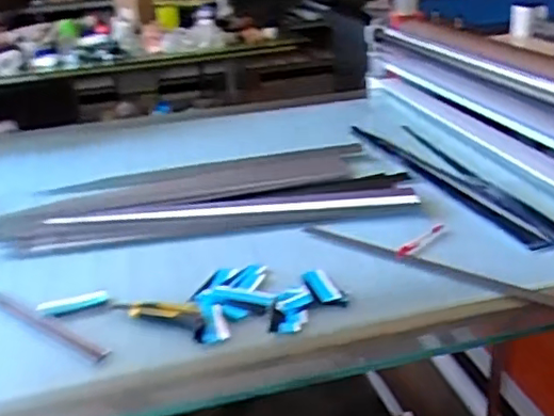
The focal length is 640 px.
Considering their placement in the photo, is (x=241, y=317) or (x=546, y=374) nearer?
(x=241, y=317)

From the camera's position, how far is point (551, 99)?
1.388m

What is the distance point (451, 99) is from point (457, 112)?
7.8 centimetres

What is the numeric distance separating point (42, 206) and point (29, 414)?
0.659 metres

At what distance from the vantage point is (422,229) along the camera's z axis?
120.4 centimetres

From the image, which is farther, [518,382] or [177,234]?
[518,382]

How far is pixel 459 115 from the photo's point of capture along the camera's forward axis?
6.099 ft

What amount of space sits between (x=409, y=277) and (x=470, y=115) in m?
0.913

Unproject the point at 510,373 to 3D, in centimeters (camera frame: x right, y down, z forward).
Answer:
(54.9, 38.9, 149.2)

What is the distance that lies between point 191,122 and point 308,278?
1.218 meters

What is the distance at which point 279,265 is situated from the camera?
1090mm

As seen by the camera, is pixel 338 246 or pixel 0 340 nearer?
pixel 0 340

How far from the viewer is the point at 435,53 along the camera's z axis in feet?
6.807

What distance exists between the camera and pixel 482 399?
149.4 centimetres

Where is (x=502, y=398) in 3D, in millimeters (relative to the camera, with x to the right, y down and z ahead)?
(532, 449, 1501)

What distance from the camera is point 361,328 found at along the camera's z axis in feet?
3.062

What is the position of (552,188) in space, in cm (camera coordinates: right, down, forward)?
(58.7, -4.2, 135.3)

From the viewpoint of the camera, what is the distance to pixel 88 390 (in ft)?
2.776

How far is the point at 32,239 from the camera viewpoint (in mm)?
1292

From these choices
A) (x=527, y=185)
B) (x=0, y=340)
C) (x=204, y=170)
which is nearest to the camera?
(x=0, y=340)

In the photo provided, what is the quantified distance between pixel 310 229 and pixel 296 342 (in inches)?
14.84

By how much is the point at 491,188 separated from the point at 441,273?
0.398 m

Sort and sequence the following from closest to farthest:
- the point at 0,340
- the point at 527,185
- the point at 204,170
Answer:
the point at 0,340 < the point at 527,185 < the point at 204,170
